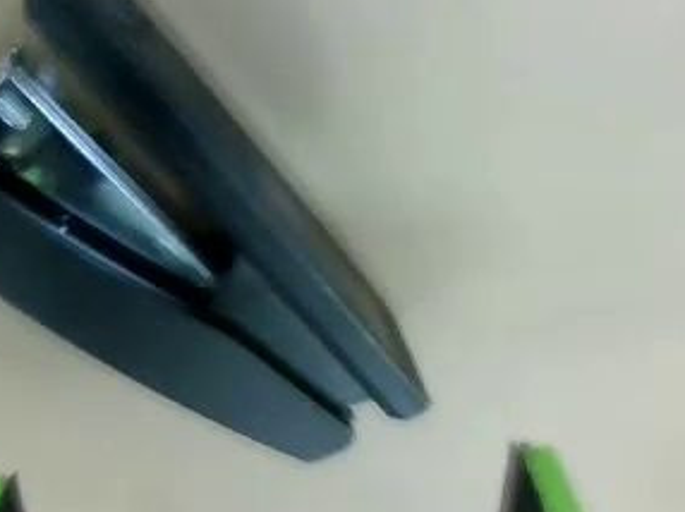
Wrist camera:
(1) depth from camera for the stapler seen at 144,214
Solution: 6.0 inches
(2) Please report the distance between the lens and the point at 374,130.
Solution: 7.3 inches
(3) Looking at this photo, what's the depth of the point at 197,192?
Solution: 5.8 inches
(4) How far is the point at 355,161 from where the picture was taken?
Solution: 7.4 inches
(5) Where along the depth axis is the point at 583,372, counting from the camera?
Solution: 9.5 inches
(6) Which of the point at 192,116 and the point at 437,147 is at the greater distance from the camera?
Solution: the point at 437,147
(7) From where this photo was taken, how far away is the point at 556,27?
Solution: 7.2 inches
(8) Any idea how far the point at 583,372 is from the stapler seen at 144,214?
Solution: 5.7 inches
